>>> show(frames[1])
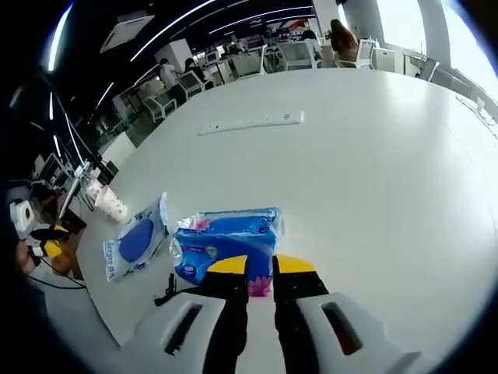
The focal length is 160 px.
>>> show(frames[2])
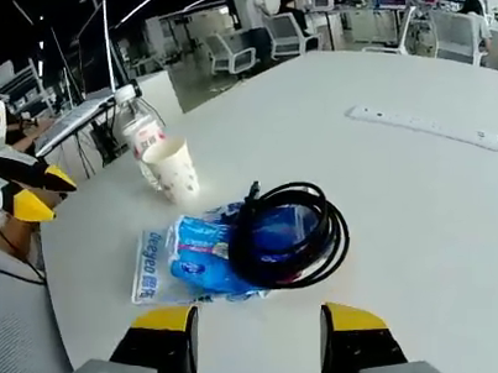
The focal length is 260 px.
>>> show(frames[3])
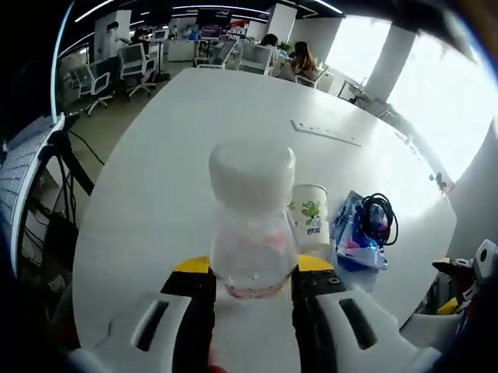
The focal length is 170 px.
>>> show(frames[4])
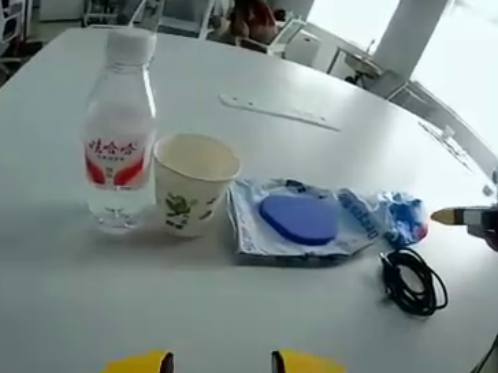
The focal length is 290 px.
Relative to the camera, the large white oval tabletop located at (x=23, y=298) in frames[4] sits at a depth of 16.1 cm.
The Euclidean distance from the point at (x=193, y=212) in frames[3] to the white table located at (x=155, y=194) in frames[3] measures 6.9 cm.
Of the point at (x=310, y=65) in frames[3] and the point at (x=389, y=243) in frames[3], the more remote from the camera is the point at (x=310, y=65) in frames[3].
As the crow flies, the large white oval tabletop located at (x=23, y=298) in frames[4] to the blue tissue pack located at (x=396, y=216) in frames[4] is 48.2 cm.
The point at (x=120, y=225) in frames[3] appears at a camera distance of 17.3 cm.
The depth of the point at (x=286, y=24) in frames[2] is 242.9 cm.
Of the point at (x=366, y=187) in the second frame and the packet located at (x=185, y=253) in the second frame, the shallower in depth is the packet located at (x=185, y=253) in the second frame.
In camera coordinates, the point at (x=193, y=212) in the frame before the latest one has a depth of 21.7 cm.
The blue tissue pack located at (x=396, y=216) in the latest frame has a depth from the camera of 41.4 cm.
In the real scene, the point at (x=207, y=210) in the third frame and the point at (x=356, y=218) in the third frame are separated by 24.8 cm, point to point.
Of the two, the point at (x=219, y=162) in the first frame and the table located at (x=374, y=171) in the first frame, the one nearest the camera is the table located at (x=374, y=171) in the first frame.
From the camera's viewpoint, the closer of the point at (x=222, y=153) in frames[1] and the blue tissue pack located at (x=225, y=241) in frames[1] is the blue tissue pack located at (x=225, y=241) in frames[1].
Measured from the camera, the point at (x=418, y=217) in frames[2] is 23.2 cm away.
